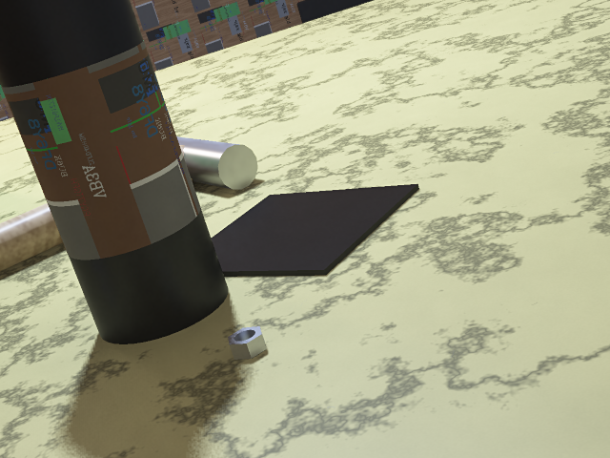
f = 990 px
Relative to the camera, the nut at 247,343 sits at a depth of 366 millimeters.
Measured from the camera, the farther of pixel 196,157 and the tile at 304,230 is pixel 196,157.
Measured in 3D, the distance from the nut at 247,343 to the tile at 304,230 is 119 millimeters.
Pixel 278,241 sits 471 millimeters from the camera.
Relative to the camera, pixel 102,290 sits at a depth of 408 millimeters.
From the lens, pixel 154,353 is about 398 millimeters away.
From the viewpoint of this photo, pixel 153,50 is 2920 millimeters away.
